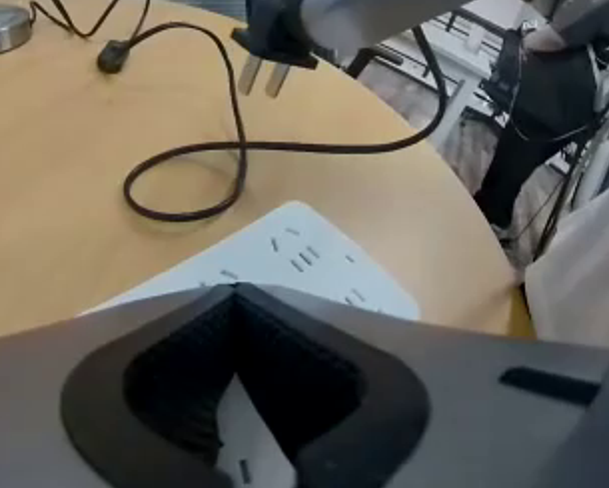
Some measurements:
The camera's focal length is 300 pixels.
Between the spot at x=80, y=283 and the black plug @ x=270, y=43, which is further from where the shot was taken? Tell me briefly.

The spot at x=80, y=283 is further away.

Which object, the spot at x=16, y=103 or the spot at x=46, y=191, has more distance to the camera? Tell me briefly.

The spot at x=16, y=103 sits farther back.

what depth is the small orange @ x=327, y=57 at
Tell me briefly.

I don't see any small orange in this image.

